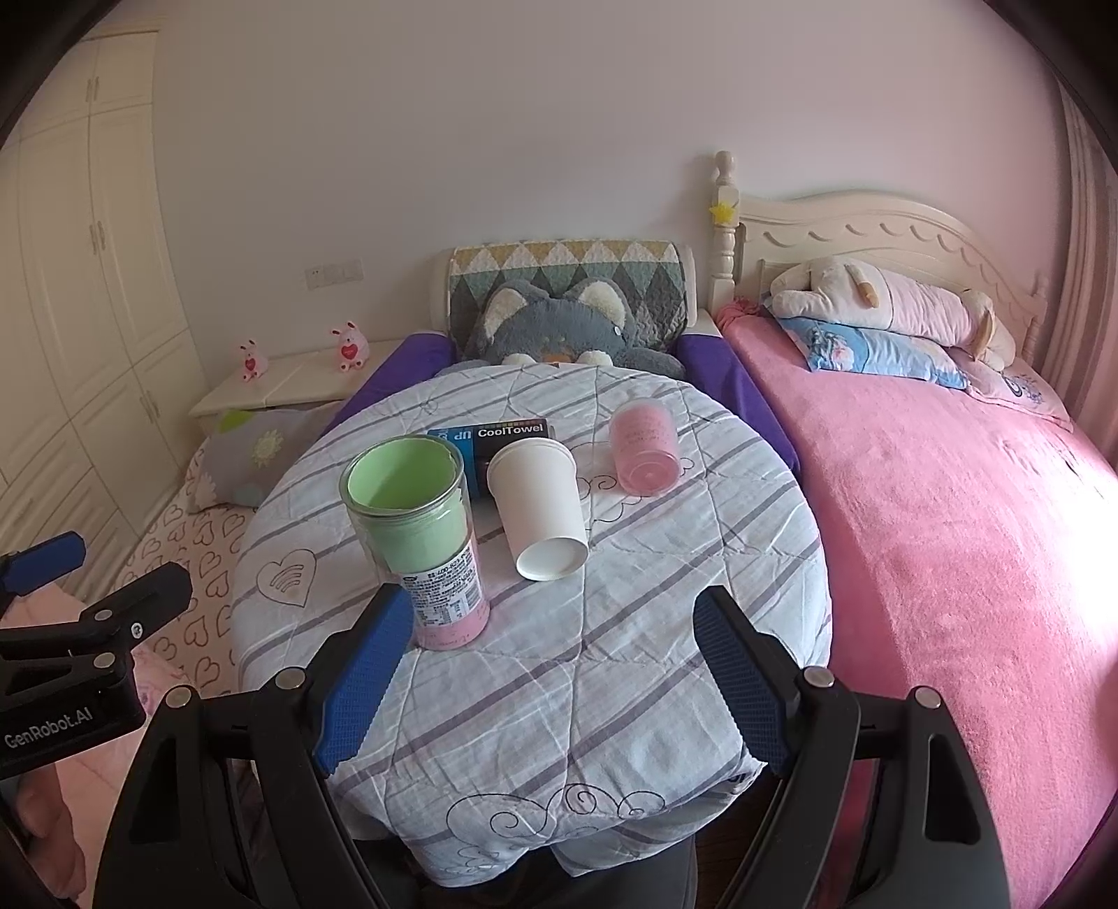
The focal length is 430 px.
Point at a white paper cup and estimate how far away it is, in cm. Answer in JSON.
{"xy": [542, 514], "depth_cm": 30.0}
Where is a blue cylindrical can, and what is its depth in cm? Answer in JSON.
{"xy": [500, 441], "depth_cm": 36.3}
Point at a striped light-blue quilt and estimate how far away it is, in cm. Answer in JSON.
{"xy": [560, 672], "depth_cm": 25.4}
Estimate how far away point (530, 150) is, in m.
1.01
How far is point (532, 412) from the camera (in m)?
0.51
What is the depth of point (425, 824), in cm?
18.7
